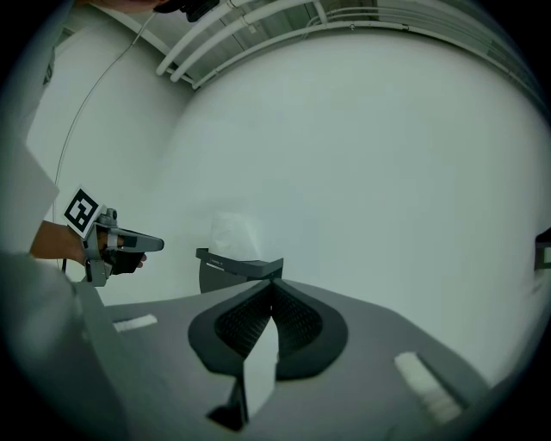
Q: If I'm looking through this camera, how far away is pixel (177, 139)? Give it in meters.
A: Around 0.830m.
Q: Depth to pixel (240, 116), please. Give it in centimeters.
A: Around 53.1cm.
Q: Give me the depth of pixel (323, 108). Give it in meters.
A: Around 0.356m.
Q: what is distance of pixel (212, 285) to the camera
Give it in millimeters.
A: Around 272mm.
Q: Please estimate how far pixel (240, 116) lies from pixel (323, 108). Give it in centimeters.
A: Around 39.5cm.
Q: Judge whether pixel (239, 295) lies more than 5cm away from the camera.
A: Yes.
